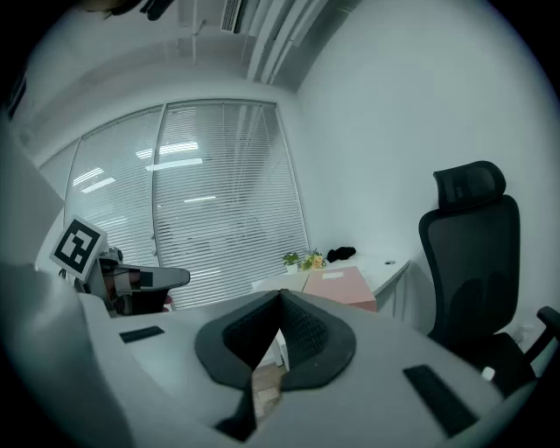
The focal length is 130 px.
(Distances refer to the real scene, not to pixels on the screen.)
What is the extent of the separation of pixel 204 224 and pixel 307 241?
2.492ft

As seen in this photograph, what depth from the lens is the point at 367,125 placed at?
2.159ft

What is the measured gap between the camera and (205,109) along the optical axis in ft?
2.80

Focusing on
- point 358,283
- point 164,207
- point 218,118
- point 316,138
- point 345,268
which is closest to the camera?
point 358,283

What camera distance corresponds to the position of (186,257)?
0.72 meters

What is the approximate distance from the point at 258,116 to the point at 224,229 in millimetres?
1077

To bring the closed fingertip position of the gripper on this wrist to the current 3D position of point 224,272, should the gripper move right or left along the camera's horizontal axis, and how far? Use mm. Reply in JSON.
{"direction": "left", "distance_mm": 366}

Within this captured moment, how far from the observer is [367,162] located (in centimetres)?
73.6

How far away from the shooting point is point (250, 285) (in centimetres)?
84.8

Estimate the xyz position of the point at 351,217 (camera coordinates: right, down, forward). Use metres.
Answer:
(0.538, -0.053, 0.946)

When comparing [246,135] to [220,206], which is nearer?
[220,206]

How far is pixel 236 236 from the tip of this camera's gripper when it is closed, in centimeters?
81.5

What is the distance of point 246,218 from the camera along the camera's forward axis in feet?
2.97

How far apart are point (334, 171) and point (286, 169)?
40.5 centimetres

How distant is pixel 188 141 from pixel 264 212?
0.82 meters

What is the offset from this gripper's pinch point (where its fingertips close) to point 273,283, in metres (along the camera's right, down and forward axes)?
(-0.032, 0.238, 0.516)

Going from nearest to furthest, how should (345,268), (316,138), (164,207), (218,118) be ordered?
(345,268) < (164,207) < (218,118) < (316,138)

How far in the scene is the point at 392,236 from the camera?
0.67 meters

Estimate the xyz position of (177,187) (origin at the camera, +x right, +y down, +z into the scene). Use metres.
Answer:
(-0.705, -0.249, 0.745)

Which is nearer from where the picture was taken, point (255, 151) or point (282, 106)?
point (255, 151)

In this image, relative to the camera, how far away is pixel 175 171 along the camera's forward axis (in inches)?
29.37

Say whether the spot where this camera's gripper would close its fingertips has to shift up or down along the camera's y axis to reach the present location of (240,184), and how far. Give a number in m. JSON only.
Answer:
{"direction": "up", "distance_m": 0.345}

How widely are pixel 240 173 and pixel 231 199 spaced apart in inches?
8.20

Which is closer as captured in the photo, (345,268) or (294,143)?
(345,268)

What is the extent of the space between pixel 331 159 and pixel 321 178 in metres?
0.19

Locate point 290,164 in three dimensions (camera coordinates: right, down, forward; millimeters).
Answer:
(83, -517, 1073)

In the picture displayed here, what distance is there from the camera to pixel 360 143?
0.75 metres
